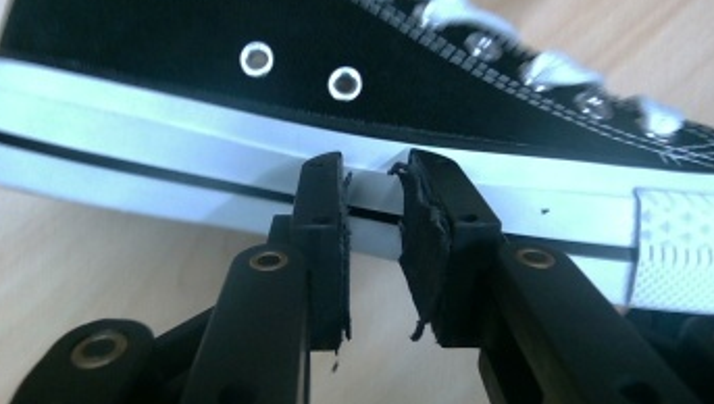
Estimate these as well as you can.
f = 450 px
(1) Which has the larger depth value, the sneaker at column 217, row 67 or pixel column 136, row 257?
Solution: The more distant is pixel column 136, row 257.
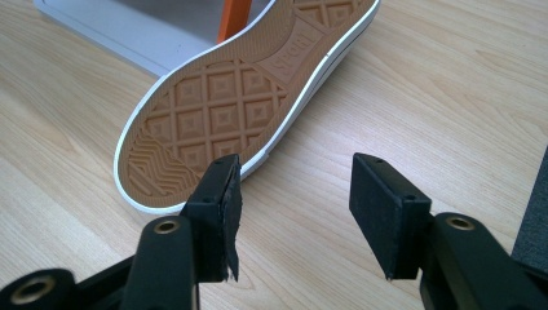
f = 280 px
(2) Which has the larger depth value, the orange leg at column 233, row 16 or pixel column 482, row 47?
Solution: The more distant is pixel column 482, row 47.
